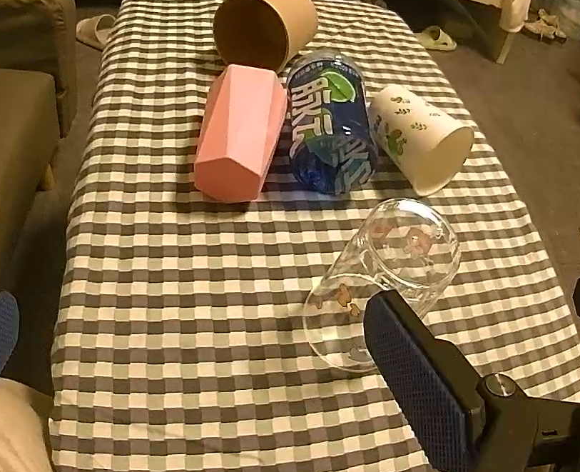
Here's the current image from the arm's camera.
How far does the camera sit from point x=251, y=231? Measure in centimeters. About 31.5 centimeters from the camera.
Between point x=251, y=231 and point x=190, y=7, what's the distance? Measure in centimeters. Just about 34.0 centimeters.
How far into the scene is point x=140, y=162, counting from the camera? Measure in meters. 0.328 meters or so.
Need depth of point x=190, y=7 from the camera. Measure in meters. 0.485 meters from the camera.
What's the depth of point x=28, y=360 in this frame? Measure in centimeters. It's 68.1 centimeters away.
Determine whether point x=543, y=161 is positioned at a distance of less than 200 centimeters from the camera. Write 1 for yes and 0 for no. 1
